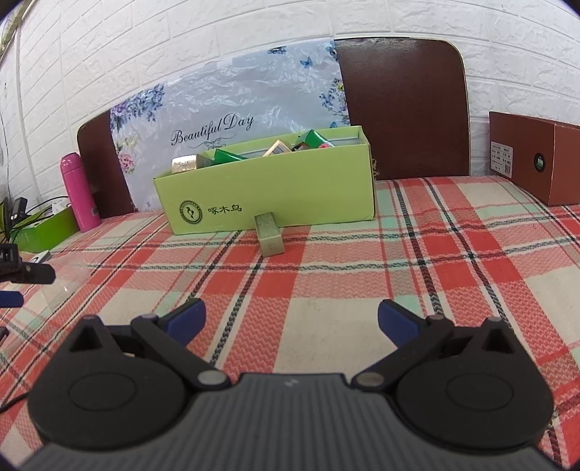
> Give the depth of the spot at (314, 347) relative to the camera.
16.3cm
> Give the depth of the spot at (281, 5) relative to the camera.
33.7cm
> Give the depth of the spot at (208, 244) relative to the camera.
31.9cm
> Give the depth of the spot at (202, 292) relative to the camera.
23.3cm
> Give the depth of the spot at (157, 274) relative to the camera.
27.9cm
